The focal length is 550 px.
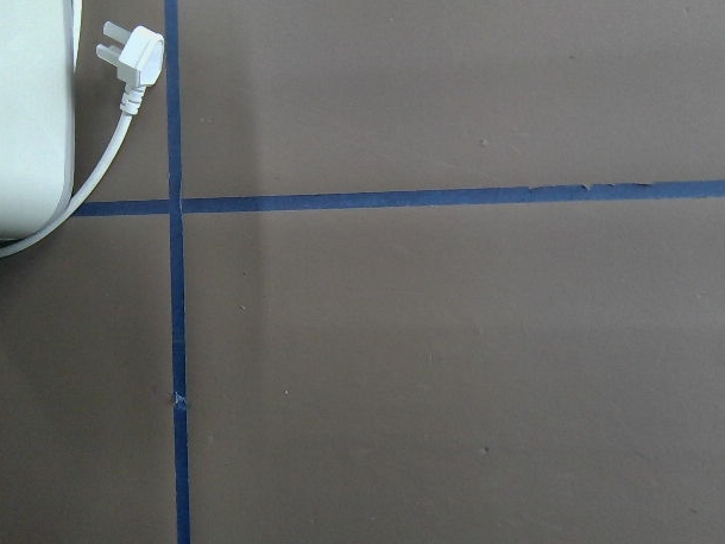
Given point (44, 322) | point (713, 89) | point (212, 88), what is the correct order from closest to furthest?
point (713, 89) < point (212, 88) < point (44, 322)

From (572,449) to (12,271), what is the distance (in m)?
0.406

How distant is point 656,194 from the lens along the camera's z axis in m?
0.328

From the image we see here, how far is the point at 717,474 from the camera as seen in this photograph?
1.063 ft

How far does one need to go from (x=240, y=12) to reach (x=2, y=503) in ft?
1.300

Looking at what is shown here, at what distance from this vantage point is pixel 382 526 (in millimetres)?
359

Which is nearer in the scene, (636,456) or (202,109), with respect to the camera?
(636,456)

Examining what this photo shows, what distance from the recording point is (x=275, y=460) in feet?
1.216

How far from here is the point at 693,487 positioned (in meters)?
0.326

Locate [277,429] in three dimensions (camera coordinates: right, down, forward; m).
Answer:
(-0.057, 0.106, 0.370)

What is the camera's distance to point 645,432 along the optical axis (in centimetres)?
33.1

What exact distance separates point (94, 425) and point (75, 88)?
0.241 m

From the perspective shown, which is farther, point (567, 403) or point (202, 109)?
point (202, 109)

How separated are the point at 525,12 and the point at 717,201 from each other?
16.0 cm

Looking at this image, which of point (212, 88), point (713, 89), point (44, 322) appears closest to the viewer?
point (713, 89)

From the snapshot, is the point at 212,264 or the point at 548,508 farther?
the point at 212,264

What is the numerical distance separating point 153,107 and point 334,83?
5.04 inches

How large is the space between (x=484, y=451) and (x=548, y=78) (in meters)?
0.234

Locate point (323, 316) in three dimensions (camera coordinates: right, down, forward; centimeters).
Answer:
(-2.5, 2.9, 36.4)

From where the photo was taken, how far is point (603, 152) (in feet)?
1.093

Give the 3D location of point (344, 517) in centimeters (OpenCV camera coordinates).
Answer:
(-1.2, 16.2, 36.3)

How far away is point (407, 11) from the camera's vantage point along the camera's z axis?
0.353m

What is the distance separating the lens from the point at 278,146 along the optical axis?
368mm
